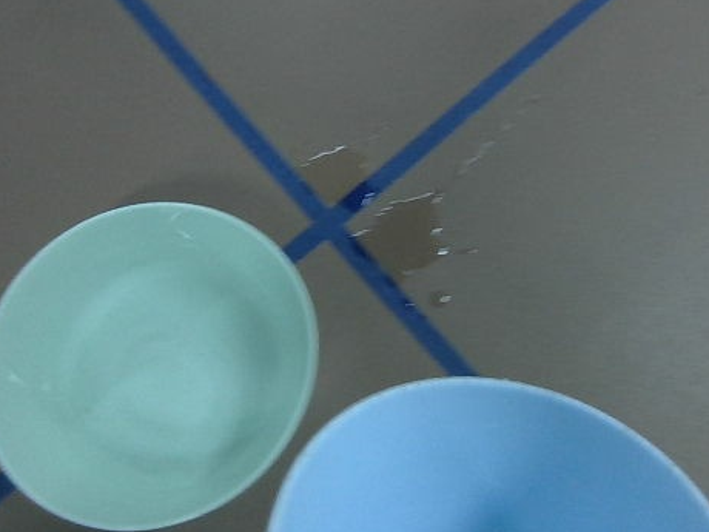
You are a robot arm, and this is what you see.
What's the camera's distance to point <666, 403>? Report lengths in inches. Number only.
12.4

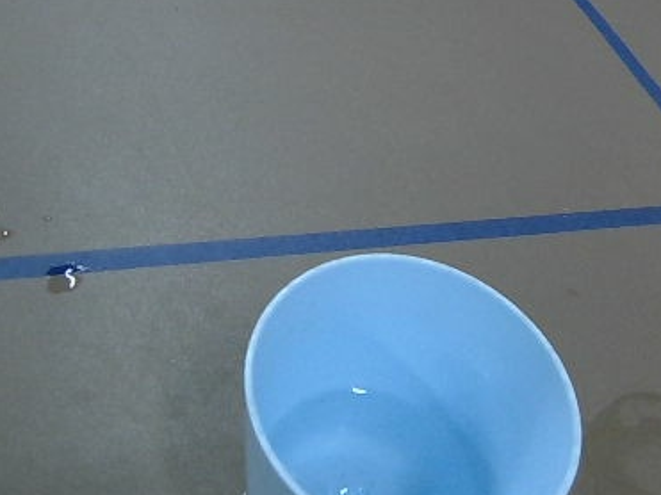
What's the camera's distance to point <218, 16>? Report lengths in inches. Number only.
16.3

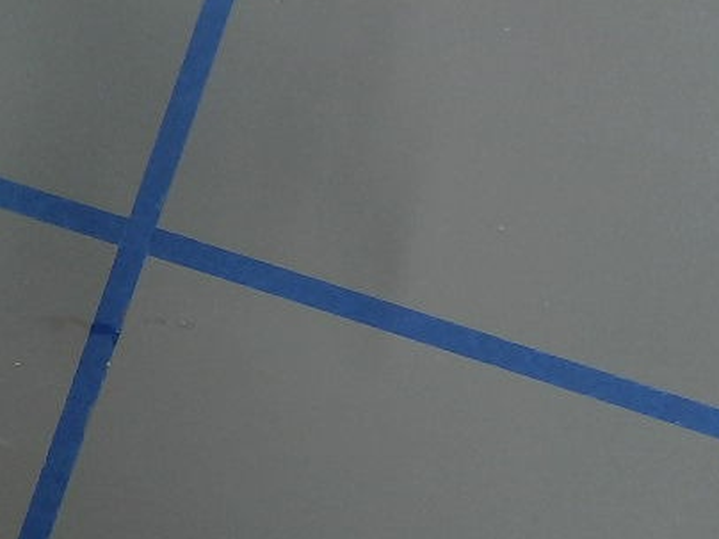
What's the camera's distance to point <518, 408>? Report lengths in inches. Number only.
11.2

